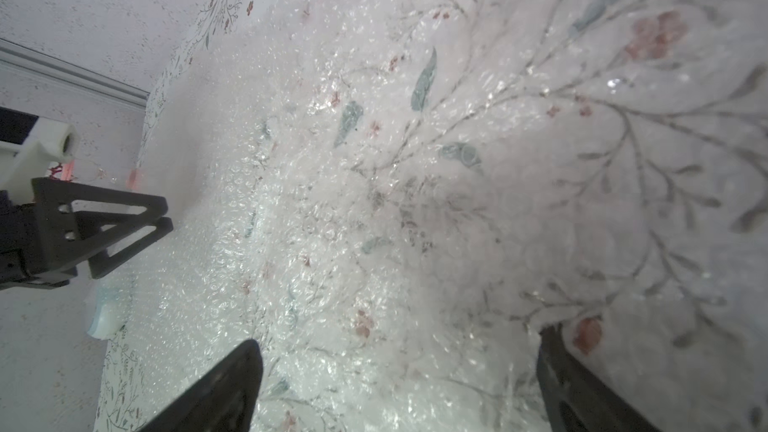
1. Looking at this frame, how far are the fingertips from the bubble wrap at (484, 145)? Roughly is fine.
~9 cm
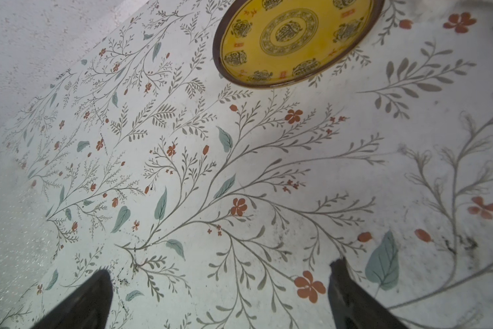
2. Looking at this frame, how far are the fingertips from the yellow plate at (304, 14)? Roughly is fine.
~20 cm
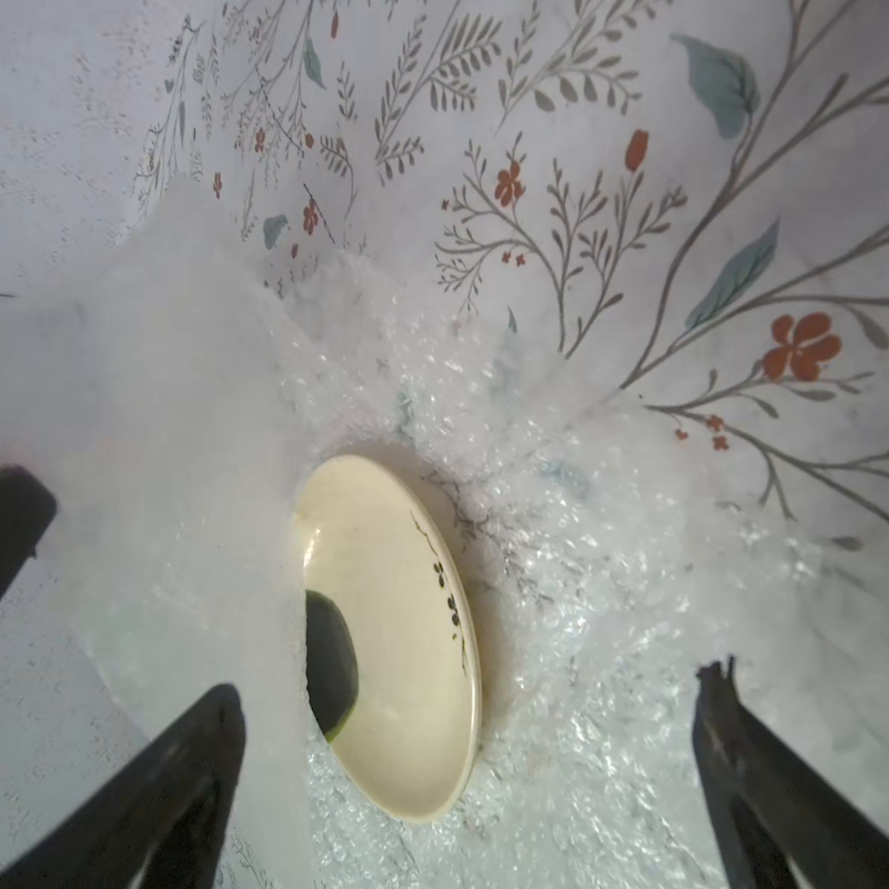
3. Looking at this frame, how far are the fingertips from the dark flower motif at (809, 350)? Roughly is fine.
~11 cm
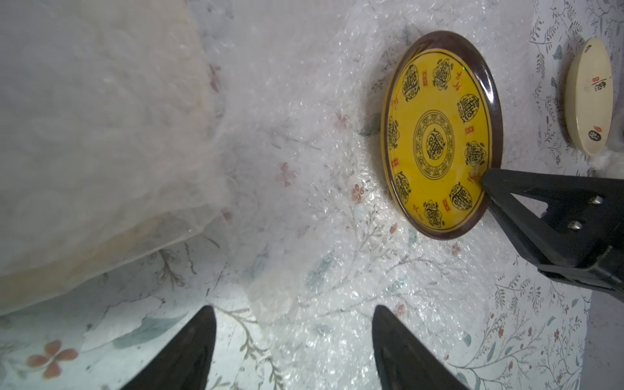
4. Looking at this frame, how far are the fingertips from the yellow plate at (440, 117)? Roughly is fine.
~19 cm
